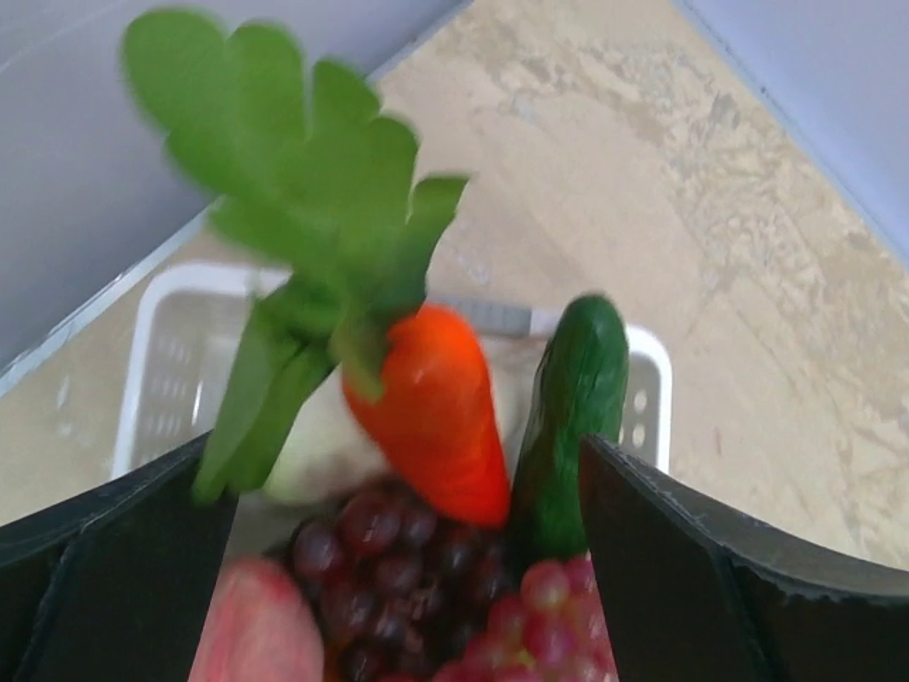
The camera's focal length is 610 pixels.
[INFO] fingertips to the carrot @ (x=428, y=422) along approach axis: 0.022 m
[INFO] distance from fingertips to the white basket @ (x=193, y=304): 0.115 m
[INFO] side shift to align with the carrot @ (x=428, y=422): 0.004 m right
